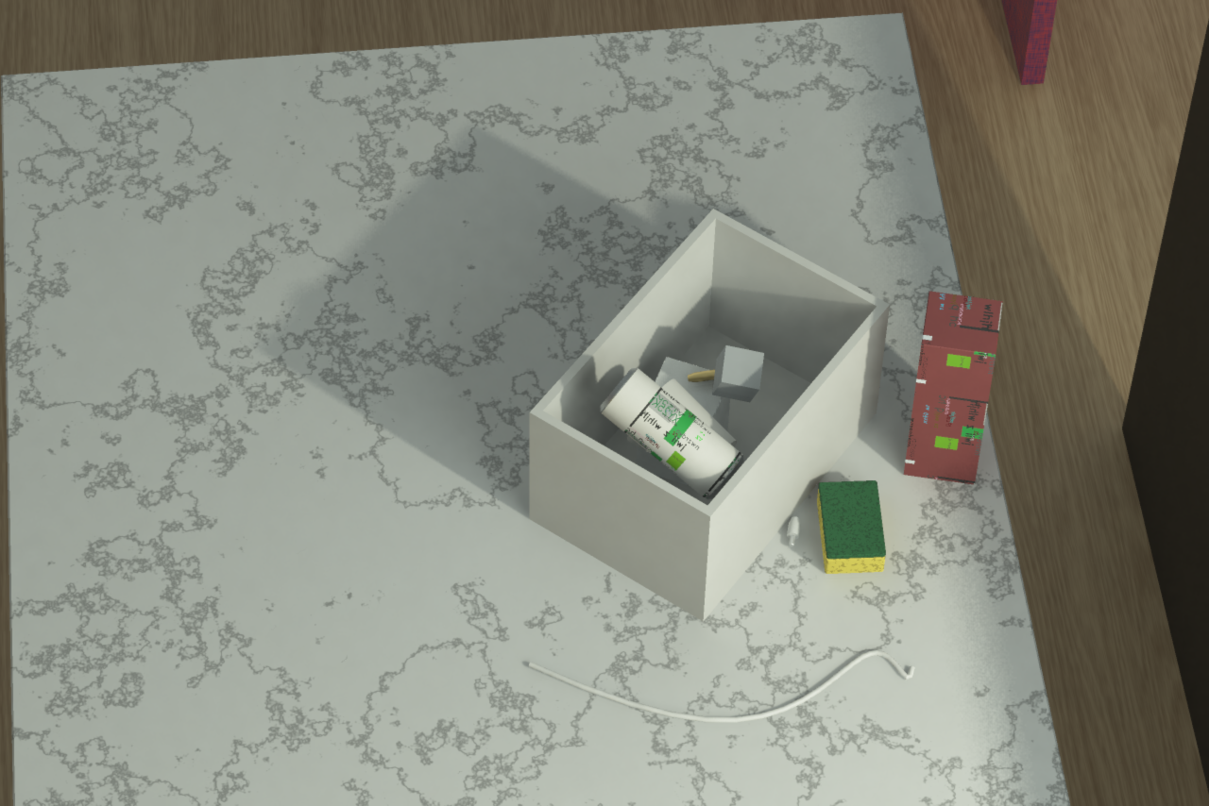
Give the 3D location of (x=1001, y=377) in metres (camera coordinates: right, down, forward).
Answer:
(0.496, -0.031, 4.703)

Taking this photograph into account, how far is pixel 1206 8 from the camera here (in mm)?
5085

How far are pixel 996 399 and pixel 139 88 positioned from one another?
128.4 centimetres

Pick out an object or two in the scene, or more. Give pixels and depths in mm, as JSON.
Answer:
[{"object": "plug", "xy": [793, 530], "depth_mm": 3568}, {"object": "block", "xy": [738, 374], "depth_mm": 3522}]

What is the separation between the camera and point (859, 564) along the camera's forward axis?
11.618ft

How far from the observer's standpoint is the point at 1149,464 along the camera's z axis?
4.52 m

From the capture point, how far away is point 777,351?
3.68 meters

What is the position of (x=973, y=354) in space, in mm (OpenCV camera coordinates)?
(339, -45, 3458)

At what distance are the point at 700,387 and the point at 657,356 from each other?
83 millimetres

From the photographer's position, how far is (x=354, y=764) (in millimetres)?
3419

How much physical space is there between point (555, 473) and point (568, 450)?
0.05 m

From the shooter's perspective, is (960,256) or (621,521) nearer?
(621,521)

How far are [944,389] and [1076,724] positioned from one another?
3.282ft

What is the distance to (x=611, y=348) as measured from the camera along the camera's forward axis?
3.52 metres

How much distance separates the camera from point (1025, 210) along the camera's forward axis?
4867 millimetres

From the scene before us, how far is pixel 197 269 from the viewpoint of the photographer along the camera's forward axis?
3762mm

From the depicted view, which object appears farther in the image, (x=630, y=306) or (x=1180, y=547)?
(x=1180, y=547)

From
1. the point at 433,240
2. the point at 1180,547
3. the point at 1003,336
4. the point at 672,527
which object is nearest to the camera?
the point at 672,527
